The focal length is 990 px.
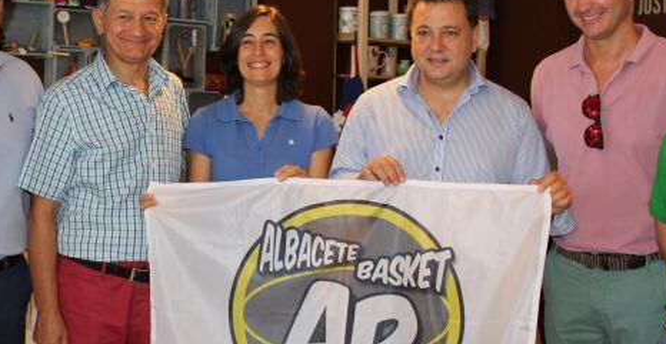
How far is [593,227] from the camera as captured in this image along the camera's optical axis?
296 centimetres

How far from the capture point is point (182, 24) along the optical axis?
20.6 feet

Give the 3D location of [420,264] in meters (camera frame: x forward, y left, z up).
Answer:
(2.76, -0.24, -0.26)

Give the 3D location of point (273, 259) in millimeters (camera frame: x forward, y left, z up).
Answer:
(2772, 166, -244)

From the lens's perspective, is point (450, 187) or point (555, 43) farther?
point (555, 43)

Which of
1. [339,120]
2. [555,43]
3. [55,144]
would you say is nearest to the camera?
[55,144]

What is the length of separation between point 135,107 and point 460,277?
1.03 metres

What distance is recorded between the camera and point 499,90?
116 inches

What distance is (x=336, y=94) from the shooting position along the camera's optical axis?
7227mm

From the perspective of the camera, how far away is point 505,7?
25.2 feet

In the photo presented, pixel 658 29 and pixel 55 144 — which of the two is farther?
pixel 658 29

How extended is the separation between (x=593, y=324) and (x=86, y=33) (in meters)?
4.02

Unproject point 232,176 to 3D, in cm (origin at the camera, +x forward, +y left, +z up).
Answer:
(287, 29, -1)

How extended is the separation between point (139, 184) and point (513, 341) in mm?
1129

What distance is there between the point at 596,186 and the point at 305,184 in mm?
870

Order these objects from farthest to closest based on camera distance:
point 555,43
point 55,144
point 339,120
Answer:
point 555,43 → point 339,120 → point 55,144

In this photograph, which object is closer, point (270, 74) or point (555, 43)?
point (270, 74)

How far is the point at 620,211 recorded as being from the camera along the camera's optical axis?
294 centimetres

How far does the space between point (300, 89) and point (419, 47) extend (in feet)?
1.24

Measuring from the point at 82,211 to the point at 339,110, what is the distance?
4197 millimetres

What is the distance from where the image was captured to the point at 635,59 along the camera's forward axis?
119 inches

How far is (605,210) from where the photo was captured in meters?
2.95

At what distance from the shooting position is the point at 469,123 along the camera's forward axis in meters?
2.89
